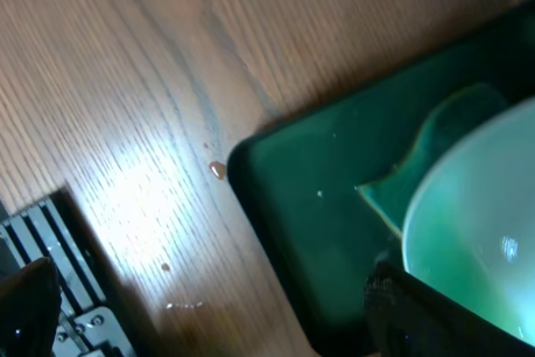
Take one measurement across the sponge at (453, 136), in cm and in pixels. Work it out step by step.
True size: about 11.8 cm
Edges: (377, 214), (498, 91)
Size in the image = sqrt((498 - 377)^2 + (214 - 91)^2) = 173 px
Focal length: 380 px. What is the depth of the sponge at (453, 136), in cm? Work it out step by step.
Depth = focal length * true size / size in the image = 380 * 11.8 / 173 = 25.9 cm
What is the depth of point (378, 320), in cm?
9.0
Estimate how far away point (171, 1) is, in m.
0.310
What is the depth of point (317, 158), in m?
0.305
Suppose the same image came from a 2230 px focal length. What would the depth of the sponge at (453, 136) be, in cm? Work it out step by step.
Depth = focal length * true size / size in the image = 2230 * 11.8 / 173 = 152.1 cm
